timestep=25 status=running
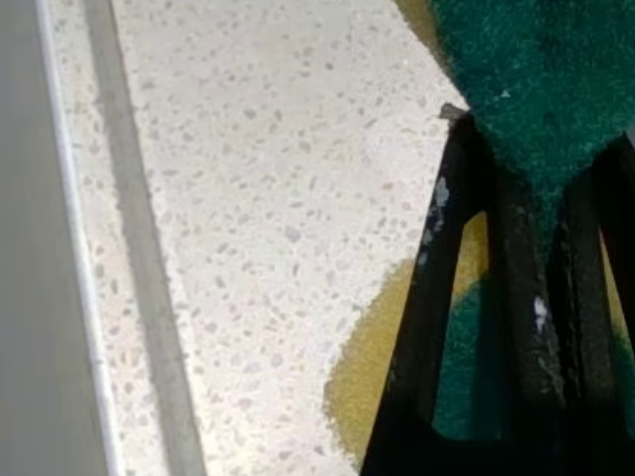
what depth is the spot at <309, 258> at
34.3 cm.
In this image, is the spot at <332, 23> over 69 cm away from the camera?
No.
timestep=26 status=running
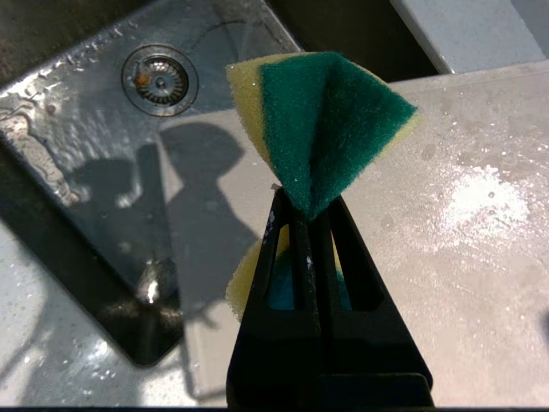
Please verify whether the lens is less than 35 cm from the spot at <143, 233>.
No.
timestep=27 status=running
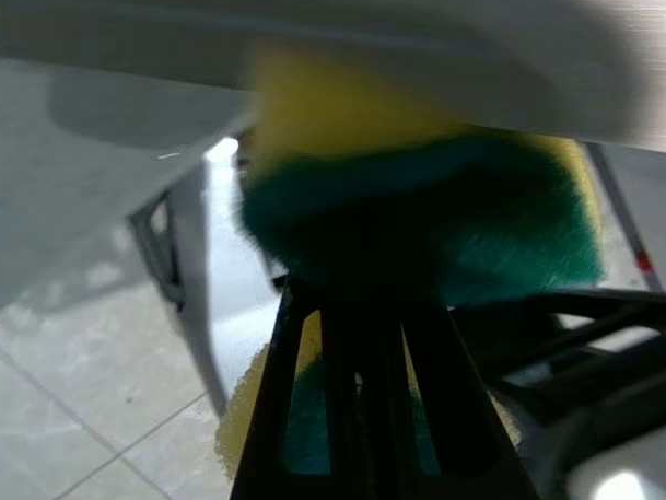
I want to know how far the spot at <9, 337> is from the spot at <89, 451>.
25.4 cm.
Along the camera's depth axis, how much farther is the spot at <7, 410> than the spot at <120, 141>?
96.2 cm.
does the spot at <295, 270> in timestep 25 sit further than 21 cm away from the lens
Yes.
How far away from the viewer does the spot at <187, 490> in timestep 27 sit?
130.3 cm.
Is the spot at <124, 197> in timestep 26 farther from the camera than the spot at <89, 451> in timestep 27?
No.
